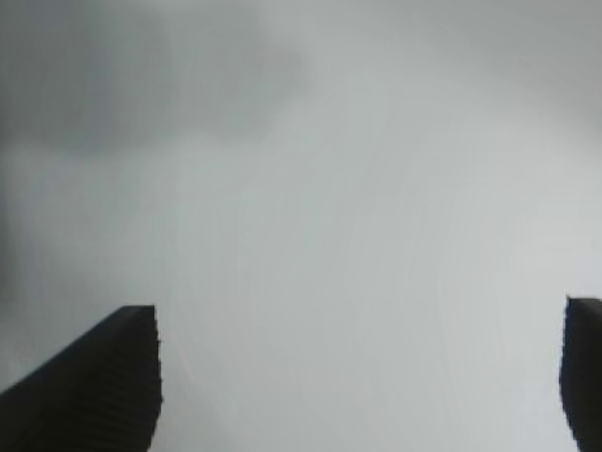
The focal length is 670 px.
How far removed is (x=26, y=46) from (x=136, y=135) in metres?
0.062

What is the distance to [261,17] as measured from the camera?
12.03 inches

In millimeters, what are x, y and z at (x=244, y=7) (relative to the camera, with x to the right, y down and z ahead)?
(-26, -100, 304)

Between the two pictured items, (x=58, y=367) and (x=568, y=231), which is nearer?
(x=58, y=367)

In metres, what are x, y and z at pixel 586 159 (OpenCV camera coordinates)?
(0.139, -0.032, 0.319)

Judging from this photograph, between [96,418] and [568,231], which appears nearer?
[96,418]

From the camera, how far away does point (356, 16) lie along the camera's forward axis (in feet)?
1.015

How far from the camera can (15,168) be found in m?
0.330

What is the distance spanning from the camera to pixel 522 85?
31.3cm

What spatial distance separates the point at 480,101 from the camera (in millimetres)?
316

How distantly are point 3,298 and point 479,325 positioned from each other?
23.4 centimetres

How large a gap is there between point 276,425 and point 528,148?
187 mm

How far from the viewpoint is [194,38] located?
1.008ft

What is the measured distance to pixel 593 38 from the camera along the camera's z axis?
1.010 feet

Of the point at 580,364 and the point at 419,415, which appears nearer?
the point at 580,364

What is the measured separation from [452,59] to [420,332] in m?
0.136

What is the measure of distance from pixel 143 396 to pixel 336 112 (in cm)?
22.0

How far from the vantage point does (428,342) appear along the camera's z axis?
0.340 meters

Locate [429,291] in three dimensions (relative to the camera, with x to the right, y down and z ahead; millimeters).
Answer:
(64, 33, 335)

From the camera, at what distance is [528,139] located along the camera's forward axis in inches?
12.53

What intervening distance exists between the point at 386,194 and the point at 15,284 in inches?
7.30
